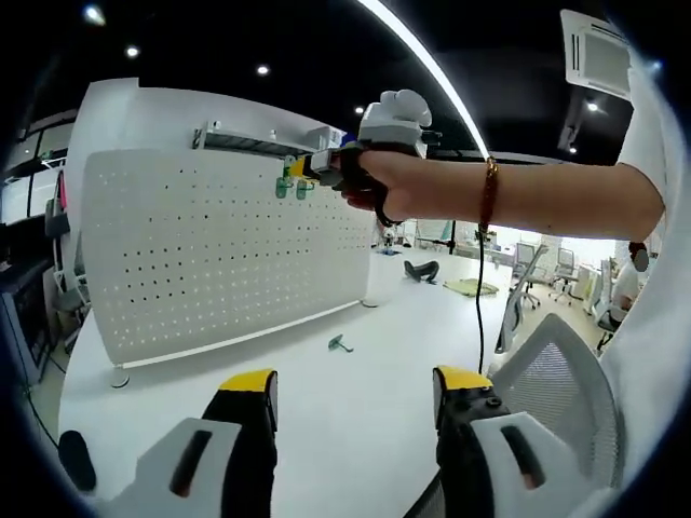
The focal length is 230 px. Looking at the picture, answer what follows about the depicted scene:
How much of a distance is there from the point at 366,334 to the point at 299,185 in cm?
36.8

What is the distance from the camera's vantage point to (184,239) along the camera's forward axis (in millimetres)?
306

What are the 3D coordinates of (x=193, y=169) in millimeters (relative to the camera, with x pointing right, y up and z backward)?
(-261, 157, -290)

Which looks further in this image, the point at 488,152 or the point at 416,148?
the point at 488,152

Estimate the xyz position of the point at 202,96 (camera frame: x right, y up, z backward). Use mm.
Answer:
(-1790, 2026, -1740)

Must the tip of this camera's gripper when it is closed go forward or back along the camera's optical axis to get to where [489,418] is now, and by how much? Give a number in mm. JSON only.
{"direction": "back", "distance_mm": 69}

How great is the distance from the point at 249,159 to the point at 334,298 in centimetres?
41.3

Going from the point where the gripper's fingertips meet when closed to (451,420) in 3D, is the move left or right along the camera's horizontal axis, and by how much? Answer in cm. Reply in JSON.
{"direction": "right", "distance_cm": 3.9}

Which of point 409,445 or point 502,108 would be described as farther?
point 502,108

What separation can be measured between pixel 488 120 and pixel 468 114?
0.925 metres

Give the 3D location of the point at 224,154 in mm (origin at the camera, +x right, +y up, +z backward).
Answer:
(-222, 192, -323)

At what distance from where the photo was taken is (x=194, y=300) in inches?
13.33

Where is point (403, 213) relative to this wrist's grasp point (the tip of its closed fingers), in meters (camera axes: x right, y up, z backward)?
(0.051, 0.098, -0.079)

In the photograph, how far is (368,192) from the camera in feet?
0.862

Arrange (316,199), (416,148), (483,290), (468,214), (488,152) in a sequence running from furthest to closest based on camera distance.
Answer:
(488,152) → (483,290) → (316,199) → (416,148) → (468,214)

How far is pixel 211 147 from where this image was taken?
201.4cm

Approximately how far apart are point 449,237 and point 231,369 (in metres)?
2.302

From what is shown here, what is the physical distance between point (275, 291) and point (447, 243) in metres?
2.051

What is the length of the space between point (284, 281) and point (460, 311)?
55.3 centimetres

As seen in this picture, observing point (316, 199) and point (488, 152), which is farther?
point (488, 152)

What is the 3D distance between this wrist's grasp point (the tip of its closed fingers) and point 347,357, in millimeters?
324

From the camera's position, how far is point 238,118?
221.3 centimetres

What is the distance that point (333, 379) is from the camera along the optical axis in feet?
1.157

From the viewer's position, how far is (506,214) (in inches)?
5.85

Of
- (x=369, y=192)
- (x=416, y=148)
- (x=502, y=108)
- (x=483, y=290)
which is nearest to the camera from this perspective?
(x=416, y=148)

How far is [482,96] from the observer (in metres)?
2.123

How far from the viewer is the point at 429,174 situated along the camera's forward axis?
0.562 feet
